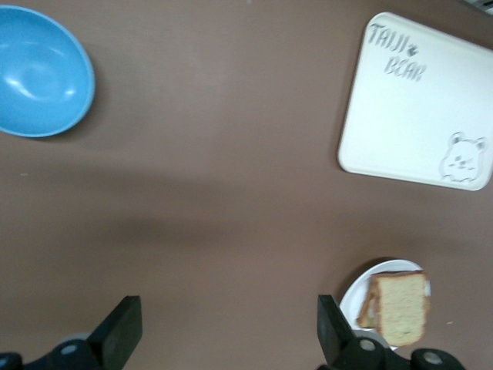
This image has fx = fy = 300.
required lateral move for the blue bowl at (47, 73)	Left.
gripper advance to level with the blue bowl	8 inches.
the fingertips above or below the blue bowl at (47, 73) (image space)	Below.
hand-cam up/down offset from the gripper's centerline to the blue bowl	Up: 7 inches.
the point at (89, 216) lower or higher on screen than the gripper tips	Higher.
